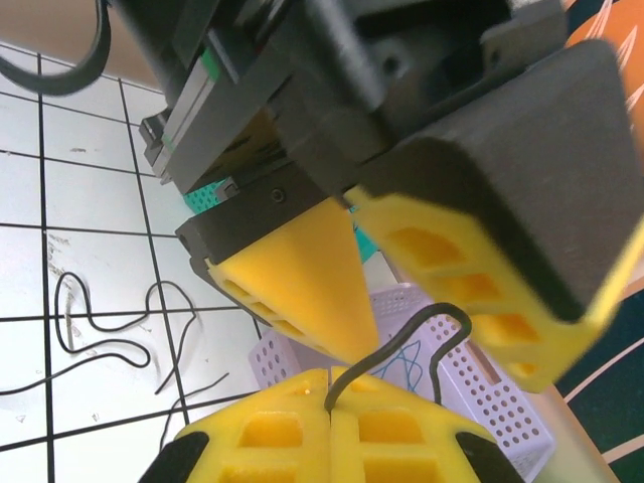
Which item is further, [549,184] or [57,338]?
[57,338]

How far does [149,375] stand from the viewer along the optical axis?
0.353m

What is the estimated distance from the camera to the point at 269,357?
0.385 m

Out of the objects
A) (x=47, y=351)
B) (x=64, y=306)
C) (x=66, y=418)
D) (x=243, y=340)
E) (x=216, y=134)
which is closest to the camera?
(x=216, y=134)

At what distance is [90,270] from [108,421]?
0.147 m

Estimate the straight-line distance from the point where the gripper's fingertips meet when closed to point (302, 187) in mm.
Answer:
73

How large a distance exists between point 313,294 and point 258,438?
0.066 metres

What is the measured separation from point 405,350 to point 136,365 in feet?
1.179

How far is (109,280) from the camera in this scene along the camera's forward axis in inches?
15.30

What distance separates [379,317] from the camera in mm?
573

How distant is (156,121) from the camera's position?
0.329 feet

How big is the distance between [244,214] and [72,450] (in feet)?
0.910

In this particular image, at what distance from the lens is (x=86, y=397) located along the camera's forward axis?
12.39 inches

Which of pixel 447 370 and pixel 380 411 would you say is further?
pixel 447 370

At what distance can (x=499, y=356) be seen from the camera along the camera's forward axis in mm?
78

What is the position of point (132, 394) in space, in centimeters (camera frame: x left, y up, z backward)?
(16.1, -12.7, -33.5)

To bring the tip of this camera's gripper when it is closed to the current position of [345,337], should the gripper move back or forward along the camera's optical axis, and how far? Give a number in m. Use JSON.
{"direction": "forward", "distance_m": 0.045}

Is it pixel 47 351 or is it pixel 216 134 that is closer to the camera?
pixel 216 134

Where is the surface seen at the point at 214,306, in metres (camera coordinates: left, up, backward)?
(0.118, -0.067, -0.438)

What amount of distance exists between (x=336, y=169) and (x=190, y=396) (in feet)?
1.179

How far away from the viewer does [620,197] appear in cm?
6.4

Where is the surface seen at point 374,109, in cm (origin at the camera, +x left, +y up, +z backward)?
(-0.6, 1.7, -4.8)

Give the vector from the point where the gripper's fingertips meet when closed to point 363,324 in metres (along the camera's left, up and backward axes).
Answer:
(-0.013, 0.006, -0.050)

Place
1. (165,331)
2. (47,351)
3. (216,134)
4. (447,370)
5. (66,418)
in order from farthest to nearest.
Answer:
(447,370)
(165,331)
(47,351)
(66,418)
(216,134)

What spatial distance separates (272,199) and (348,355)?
6.0 centimetres

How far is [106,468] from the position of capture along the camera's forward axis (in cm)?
29.4

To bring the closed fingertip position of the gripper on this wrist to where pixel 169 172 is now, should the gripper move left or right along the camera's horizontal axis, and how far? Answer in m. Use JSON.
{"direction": "left", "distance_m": 0.041}
